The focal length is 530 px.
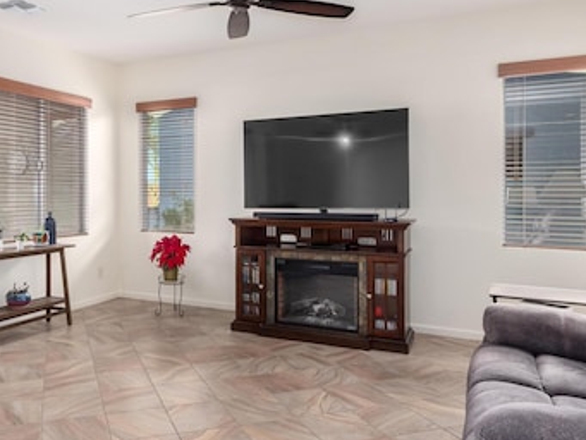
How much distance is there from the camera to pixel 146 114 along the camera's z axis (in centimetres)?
544

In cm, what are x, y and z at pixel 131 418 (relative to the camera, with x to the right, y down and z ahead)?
(-85, 103, 274)

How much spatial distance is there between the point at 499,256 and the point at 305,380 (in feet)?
6.32

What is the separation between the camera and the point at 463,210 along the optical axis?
14.7 feet

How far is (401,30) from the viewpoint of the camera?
4537mm

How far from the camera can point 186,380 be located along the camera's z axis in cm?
332

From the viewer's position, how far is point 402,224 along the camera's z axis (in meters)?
4.11

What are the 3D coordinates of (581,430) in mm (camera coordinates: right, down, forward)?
(701, 518, 1501)

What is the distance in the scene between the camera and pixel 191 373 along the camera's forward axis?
11.3 feet

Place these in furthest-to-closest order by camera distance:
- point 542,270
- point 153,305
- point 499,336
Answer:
point 153,305, point 542,270, point 499,336

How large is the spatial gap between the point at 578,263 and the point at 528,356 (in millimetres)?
1927

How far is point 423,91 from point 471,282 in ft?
5.14

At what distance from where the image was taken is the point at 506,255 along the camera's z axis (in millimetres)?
4410

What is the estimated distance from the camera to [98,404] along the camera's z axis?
2.89 meters

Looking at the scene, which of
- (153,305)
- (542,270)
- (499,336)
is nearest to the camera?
(499,336)

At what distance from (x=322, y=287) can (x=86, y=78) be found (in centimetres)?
307

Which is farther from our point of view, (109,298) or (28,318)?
(109,298)

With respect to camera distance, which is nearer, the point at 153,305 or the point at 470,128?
the point at 470,128

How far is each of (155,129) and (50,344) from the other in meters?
2.49

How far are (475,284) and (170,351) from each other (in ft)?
7.94

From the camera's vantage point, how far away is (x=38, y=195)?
15.1 feet

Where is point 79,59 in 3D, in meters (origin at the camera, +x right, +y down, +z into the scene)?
(-2.11, -1.59, 4.93)

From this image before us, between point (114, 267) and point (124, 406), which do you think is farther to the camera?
point (114, 267)
